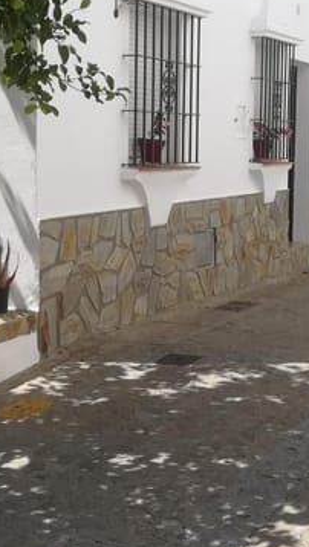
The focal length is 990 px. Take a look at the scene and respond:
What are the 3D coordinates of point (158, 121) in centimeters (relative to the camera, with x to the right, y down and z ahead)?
(3, -126, 816)

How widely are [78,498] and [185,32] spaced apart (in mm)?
5187

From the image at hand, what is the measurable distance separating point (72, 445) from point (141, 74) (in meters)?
3.78

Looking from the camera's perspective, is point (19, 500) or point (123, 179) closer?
point (19, 500)

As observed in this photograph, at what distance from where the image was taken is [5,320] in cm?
630

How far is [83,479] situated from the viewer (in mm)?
4609

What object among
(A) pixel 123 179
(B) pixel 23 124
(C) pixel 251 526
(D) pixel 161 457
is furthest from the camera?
(A) pixel 123 179

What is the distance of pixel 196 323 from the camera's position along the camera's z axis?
8.36 meters

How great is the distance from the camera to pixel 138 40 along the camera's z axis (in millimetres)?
7852

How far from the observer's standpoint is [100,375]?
6.52 m

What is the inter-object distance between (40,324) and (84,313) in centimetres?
69

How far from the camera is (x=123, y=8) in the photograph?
7447mm

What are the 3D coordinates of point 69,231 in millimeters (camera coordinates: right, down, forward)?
(-603, -301, 7037)

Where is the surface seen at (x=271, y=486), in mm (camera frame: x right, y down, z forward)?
(527, 958, 4542)

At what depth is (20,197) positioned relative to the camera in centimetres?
657

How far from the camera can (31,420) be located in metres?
5.51

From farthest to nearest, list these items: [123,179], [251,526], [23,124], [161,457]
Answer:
[123,179]
[23,124]
[161,457]
[251,526]

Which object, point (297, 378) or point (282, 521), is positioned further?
point (297, 378)

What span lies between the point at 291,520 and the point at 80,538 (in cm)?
88

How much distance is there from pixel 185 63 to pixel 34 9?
16.5 feet

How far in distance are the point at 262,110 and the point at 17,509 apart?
6851 millimetres

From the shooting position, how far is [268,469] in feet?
15.6

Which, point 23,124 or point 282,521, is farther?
point 23,124
